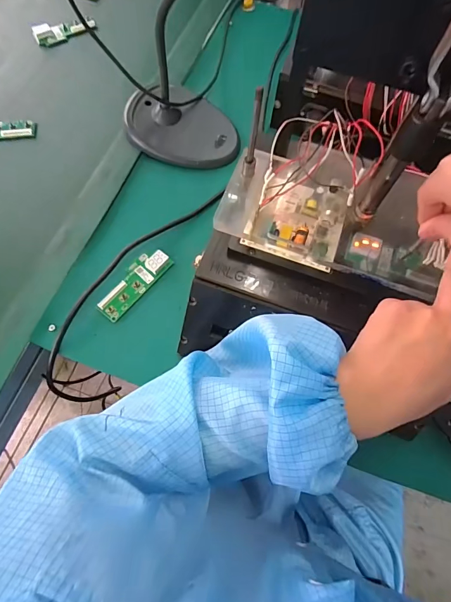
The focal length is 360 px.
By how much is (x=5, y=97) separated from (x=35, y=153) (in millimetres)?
119

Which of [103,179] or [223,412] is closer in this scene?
[223,412]

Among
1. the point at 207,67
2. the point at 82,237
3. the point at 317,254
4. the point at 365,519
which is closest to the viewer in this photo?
the point at 317,254

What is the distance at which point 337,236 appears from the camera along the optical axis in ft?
1.125

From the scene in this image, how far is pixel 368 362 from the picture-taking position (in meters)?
0.239

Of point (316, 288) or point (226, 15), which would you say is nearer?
point (316, 288)

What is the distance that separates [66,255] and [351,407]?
1.192ft

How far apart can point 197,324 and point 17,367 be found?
0.200 meters

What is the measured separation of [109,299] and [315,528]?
40.6 centimetres

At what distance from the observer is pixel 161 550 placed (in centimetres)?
23.1

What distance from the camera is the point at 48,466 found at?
240 mm

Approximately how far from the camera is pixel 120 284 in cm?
41.4

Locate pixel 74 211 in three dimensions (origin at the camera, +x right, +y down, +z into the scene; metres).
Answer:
(-0.191, -0.113, 0.450)

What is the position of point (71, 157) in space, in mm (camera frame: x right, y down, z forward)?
(-212, -197, 488)

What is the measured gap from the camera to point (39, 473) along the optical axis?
0.237m

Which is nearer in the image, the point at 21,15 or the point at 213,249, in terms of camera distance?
the point at 213,249

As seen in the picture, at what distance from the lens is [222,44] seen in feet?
1.928

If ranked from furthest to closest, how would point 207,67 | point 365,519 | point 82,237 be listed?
point 207,67 > point 365,519 > point 82,237

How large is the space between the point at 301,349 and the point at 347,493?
0.410 meters

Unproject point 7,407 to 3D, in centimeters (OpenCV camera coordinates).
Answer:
(-23.8, 11.6, 38.9)

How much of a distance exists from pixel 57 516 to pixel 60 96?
0.560m

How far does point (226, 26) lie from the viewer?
23.65 inches

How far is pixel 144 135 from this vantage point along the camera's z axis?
487 mm
